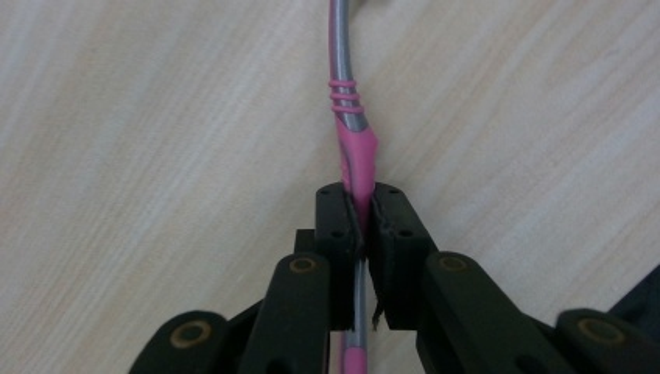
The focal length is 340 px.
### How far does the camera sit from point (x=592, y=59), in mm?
About 100 millimetres.

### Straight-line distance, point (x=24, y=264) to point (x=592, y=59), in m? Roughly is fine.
The distance is about 0.21 metres.

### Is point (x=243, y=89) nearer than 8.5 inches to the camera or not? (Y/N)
Y

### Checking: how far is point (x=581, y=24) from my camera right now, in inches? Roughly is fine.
It's roughly 4 inches from the lens.

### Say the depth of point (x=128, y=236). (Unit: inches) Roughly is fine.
It's 5 inches away.

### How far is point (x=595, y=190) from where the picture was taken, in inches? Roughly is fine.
4 inches from the camera.

